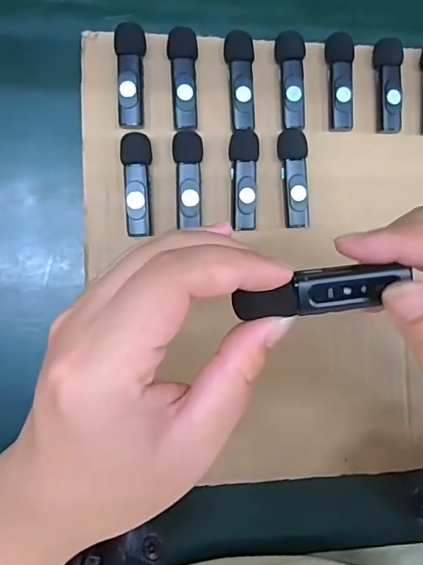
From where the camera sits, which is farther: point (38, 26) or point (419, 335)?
point (38, 26)

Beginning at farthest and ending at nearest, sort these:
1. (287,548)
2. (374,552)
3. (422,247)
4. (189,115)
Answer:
(374,552)
(287,548)
(189,115)
(422,247)

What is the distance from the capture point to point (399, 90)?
1.030 ft

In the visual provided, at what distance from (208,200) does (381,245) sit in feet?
0.556

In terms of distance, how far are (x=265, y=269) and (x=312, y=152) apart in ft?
0.641

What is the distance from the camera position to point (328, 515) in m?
0.336

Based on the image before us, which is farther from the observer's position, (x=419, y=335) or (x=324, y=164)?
(x=324, y=164)

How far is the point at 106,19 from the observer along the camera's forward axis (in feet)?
1.014

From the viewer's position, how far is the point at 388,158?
0.333 meters

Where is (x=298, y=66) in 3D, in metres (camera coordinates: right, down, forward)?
(0.058, -0.144, 0.307)

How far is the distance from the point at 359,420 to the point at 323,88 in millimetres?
230

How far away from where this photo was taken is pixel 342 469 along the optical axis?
333 millimetres

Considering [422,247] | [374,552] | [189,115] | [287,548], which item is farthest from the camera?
[374,552]

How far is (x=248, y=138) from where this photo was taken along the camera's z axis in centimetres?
31.1

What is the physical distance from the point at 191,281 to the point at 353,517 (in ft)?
0.869

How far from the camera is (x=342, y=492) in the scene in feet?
1.100

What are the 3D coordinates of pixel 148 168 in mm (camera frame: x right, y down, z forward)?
(-41, -76, 316)

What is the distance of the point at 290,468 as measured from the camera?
0.333 meters

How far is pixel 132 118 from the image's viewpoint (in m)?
0.303

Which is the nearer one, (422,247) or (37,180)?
(422,247)

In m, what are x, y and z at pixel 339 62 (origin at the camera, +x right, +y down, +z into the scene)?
(0.086, -0.149, 0.309)

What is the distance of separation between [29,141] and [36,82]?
3.8 centimetres

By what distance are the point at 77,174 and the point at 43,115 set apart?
0.043 metres
